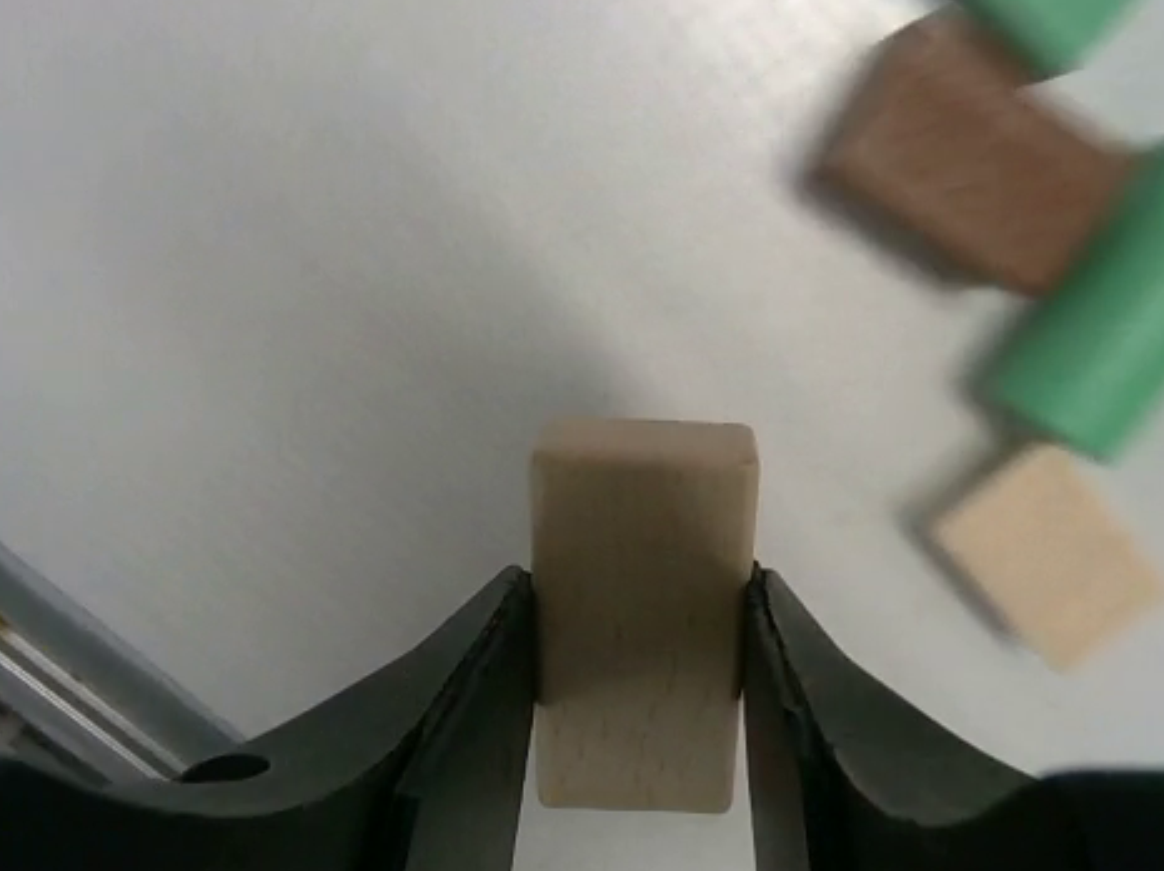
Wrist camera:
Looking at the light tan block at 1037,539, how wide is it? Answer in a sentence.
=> The light tan block at 1037,539 is approximately 0.030 m in width.
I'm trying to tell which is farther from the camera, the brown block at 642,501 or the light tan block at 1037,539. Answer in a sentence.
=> Of the brown block at 642,501 and the light tan block at 1037,539, the camera is farther from the light tan block.
